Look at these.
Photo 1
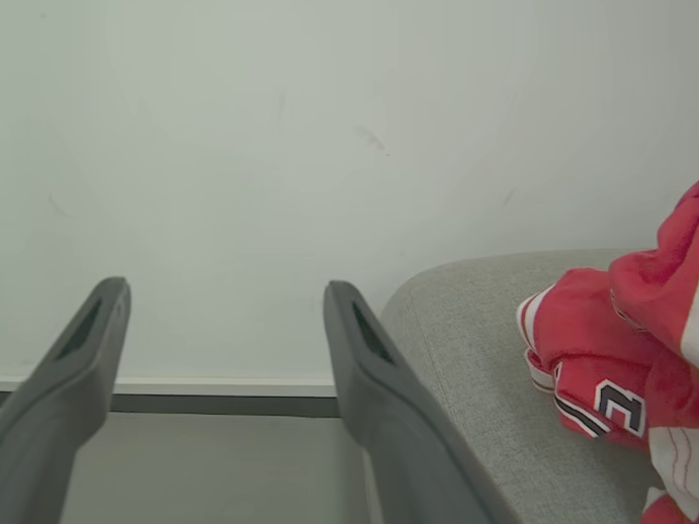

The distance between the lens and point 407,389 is 8cm.
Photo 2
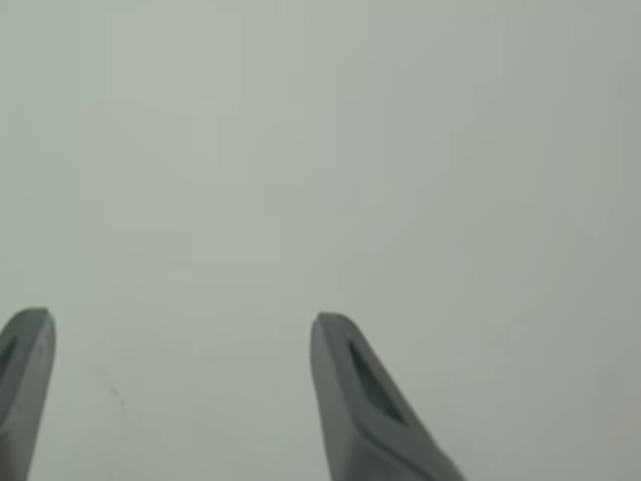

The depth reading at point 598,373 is 43cm.
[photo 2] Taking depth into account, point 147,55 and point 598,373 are 33cm apart.
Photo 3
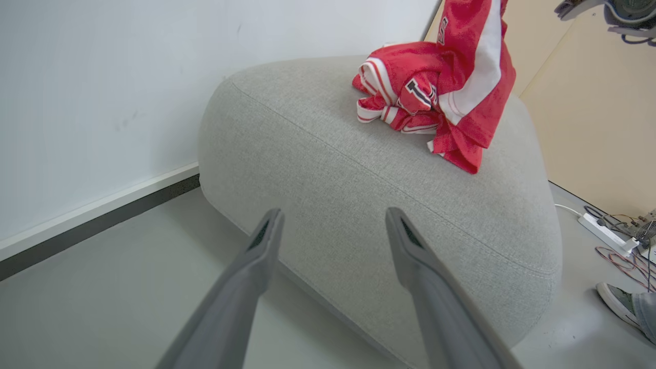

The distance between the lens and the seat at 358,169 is 30cm.
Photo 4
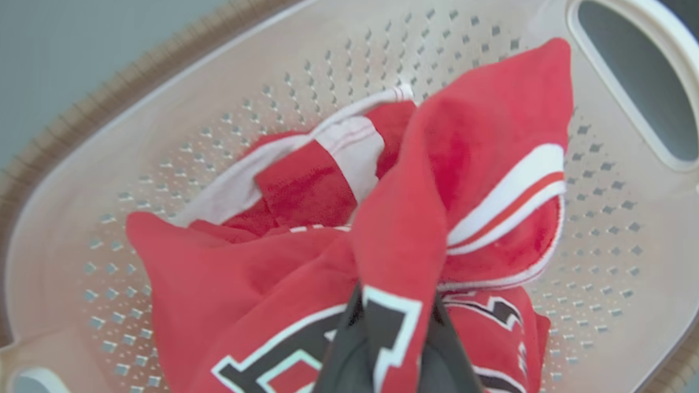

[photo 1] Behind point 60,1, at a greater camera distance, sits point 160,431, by 23cm.
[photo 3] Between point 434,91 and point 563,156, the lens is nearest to point 434,91.
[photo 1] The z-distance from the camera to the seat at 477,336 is 41cm.
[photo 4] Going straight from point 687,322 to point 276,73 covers 23cm.
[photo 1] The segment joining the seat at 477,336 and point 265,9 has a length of 40cm.
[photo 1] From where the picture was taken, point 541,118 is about 61cm away.
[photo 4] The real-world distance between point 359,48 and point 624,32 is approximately 28cm.
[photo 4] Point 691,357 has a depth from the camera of 13cm.
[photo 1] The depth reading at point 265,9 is 53cm.
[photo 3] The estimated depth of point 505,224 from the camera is 28cm.
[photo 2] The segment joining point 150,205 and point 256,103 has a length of 9cm.
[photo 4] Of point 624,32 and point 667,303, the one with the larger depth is point 624,32.
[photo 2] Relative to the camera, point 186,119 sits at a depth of 39cm.
